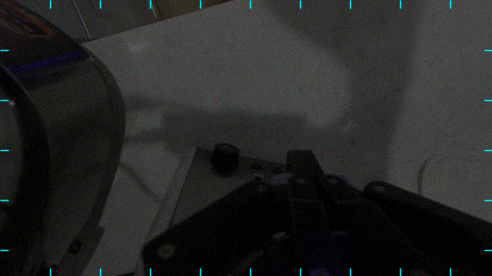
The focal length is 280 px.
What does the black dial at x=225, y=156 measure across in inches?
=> 1.1
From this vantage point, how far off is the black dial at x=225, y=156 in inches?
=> 10.7
